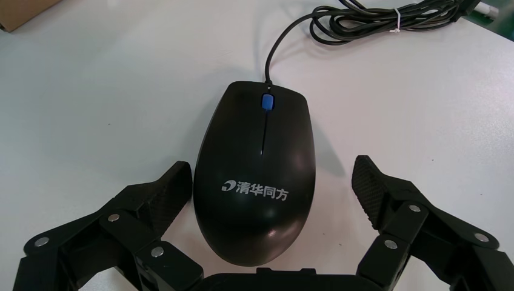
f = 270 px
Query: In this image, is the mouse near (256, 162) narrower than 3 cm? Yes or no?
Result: no
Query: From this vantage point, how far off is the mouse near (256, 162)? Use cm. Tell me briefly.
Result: The mouse near (256, 162) sits 12.2 cm from the camera.
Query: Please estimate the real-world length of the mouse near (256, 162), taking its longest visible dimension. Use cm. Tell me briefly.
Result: At full length, the mouse near (256, 162) measures close to 9.7 cm.
